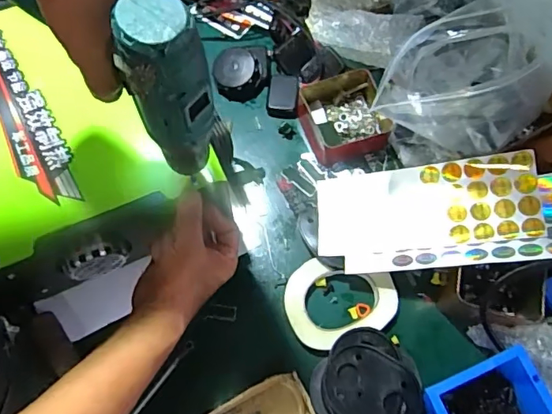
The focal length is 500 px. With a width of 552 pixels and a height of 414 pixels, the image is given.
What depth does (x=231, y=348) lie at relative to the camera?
57.5 centimetres

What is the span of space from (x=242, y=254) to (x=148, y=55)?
366 mm

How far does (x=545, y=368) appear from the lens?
0.524 meters

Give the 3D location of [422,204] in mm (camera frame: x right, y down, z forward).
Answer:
(169, -3, 571)

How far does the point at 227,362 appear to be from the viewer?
56.8 cm

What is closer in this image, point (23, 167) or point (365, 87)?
point (23, 167)

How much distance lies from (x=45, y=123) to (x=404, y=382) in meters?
0.465

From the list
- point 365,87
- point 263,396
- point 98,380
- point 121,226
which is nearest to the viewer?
point 98,380

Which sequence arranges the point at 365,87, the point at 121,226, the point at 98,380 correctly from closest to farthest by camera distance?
the point at 98,380
the point at 121,226
the point at 365,87

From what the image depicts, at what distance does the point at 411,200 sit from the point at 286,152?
0.596ft

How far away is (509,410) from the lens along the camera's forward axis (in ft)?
1.721

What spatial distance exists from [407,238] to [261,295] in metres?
0.184

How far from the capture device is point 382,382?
1.759ft

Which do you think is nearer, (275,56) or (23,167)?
(23,167)

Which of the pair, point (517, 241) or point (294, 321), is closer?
point (517, 241)

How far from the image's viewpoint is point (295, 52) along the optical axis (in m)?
0.689

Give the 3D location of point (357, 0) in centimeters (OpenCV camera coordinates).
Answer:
(11.4, -28.8, 69.5)

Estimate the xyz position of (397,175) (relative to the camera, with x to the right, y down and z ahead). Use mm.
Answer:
(145, -37, 593)

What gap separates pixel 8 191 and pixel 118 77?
23.4 centimetres

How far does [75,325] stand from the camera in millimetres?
587

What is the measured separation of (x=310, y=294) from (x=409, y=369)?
0.138m

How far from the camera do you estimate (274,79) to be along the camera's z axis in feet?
2.250

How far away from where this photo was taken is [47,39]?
55.4 centimetres
